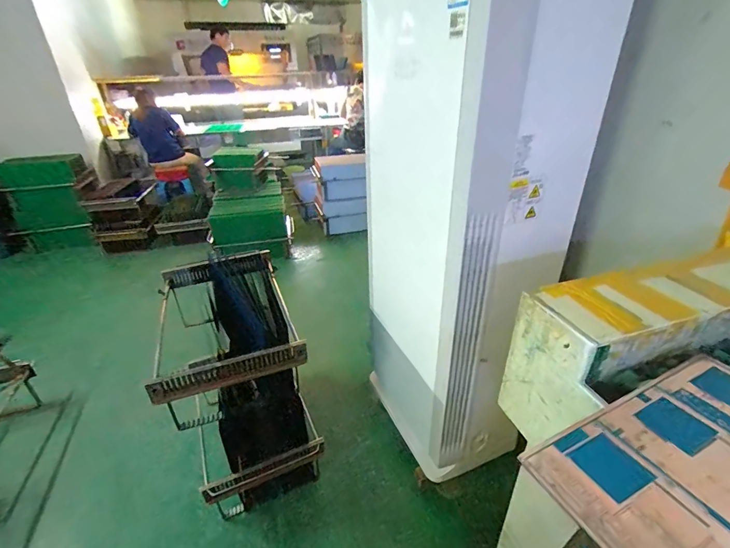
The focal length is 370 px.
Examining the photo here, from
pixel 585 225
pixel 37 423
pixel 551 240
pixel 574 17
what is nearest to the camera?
pixel 574 17

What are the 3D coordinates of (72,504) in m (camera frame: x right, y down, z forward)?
(-1.094, 0.861, 1.397)

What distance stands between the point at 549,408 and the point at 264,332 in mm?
1348

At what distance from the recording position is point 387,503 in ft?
4.770

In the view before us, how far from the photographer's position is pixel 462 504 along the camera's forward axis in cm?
144.2

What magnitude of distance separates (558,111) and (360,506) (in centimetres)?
145.4

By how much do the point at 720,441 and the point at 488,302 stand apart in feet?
1.986

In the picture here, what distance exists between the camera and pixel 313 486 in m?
1.497

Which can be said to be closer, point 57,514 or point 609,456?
point 609,456

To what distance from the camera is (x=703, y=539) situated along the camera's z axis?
0.343 m

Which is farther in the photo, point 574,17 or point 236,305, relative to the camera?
point 236,305

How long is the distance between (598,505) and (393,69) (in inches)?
44.08

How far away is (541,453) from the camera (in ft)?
1.414

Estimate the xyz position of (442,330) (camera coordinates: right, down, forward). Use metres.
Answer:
(0.227, 0.165, 1.091)

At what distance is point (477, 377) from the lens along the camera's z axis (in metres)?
1.155

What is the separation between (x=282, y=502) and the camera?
4.738ft

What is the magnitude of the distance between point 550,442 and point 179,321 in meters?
1.551

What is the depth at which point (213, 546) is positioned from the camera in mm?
1297

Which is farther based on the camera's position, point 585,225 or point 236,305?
point 236,305

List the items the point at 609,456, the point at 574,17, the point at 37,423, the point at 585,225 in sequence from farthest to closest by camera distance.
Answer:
the point at 37,423, the point at 585,225, the point at 574,17, the point at 609,456

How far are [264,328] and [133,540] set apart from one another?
2.858ft

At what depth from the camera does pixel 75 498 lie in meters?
1.416

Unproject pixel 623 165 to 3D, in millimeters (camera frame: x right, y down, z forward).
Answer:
(717, -300, 1035)
